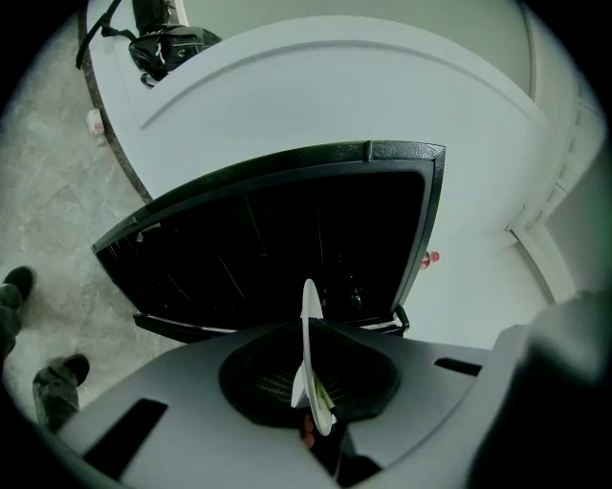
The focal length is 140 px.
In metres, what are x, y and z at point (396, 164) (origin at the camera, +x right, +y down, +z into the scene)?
(0.106, -0.096, 0.141)

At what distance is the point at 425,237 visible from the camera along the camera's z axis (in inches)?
7.66

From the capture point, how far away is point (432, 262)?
351mm

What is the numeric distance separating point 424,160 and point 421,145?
0.76 inches

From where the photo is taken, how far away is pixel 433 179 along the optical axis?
14.4 centimetres

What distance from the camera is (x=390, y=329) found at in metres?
0.296

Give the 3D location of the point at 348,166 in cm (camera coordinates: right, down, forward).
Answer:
(4.8, -9.0, 14.8)

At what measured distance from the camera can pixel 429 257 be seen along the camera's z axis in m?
0.339

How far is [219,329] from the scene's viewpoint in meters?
0.355

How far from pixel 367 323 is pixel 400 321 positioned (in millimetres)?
84

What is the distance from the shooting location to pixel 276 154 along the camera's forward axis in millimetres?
146

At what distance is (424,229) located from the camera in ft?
0.615

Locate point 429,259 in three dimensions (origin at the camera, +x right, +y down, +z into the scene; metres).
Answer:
(0.353, 0.038, 0.339)

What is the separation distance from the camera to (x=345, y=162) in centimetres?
14.6
